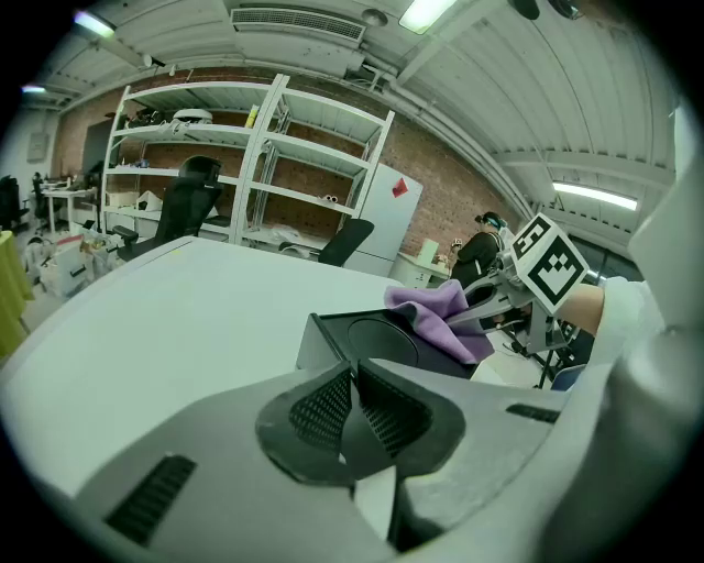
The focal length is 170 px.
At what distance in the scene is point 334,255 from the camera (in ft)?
3.430

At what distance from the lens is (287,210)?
6.006 feet

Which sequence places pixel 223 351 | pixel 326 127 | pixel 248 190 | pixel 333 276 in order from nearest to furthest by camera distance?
pixel 223 351 < pixel 333 276 < pixel 248 190 < pixel 326 127

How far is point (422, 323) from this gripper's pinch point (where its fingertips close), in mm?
123

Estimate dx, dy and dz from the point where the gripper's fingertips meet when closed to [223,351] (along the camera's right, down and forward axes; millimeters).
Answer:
(-175, 41, 65)

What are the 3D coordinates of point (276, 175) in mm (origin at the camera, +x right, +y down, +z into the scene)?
(-868, -1184, 1629)

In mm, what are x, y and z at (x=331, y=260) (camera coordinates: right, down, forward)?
(-134, -120, 1048)

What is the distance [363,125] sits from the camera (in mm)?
1235

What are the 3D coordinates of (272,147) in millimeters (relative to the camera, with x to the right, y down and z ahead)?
(-872, -1423, 1427)

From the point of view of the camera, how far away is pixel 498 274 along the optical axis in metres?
0.194

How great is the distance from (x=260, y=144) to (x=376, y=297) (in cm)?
146.3

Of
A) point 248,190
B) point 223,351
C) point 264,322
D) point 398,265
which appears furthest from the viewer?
point 398,265

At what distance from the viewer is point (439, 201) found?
7.283ft

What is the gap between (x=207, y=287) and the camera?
25.8cm

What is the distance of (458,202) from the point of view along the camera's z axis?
2288mm

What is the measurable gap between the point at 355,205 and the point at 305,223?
2.696 feet

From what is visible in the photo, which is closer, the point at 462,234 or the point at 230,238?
the point at 230,238

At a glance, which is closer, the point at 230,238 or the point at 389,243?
the point at 230,238

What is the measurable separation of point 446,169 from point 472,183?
24.40 inches

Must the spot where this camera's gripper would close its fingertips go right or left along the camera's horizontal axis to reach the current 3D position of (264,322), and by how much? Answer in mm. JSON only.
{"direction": "left", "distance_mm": 151}

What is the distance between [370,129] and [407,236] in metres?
1.503

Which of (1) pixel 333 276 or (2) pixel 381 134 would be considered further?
(2) pixel 381 134

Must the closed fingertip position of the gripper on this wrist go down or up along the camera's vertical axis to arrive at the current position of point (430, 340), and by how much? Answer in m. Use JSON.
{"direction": "down", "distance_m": 0.024}

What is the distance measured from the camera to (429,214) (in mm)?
2283

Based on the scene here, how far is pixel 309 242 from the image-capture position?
1.615 meters

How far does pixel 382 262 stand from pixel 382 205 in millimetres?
592

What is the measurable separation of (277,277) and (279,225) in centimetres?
153.4
